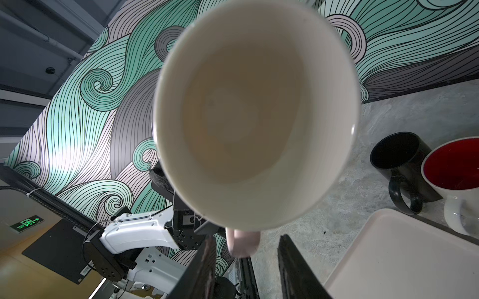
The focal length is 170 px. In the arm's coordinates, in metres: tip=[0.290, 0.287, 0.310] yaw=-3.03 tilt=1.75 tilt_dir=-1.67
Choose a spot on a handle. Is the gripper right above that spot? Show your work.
Handle: at (242, 243)
Going straight down, the gripper lands at: (244, 243)
Gap right in the image ≈ 0.001 m
Gap up in the image ≈ -0.003 m
Image right, in the arm's axes = (cos(yaw), sin(yaw)) = (cos(-3.03), sin(-3.03)) = (-0.994, -0.111)
Image up, in the arm's axes = (-sin(yaw), cos(yaw)) = (0.111, -0.994)
Move = gap right × image right + gap up × image up = 0.001 × (-0.994, -0.111) + (-0.003) × (0.111, -0.994) = (-0.001, 0.003) m
New position = tip + move = (0.290, 0.287) + (-0.001, 0.003) = (0.289, 0.290) m
Distance to move = √((-0.001)² + 0.003²) = 0.003 m
Lined up (within 0.02 m)? 0.003 < 0.02, so yes
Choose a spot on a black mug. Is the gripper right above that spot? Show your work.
Black mug: at (396, 152)
Going straight down, the gripper lands at: (244, 243)
Gap right in the image ≈ 0.195 m
Gap up in the image ≈ 0.248 m
Image right, in the arm's axes = (cos(yaw), sin(yaw)) = (cos(-3.03), sin(-3.03)) = (-0.994, -0.111)
Image up, in the arm's axes = (-sin(yaw), cos(yaw)) = (0.111, -0.994)
Move = gap right × image right + gap up × image up = 0.195 × (-0.994, -0.111) + 0.248 × (0.111, -0.994) = (-0.166, -0.268) m
New position = tip + move = (0.290, 0.287) + (-0.166, -0.268) = (0.124, 0.019) m
Distance to move = √((-0.166)² + (-0.268)²) = 0.315 m
Lined up (within 0.02 m)? 0.315 ≥ 0.02, so no
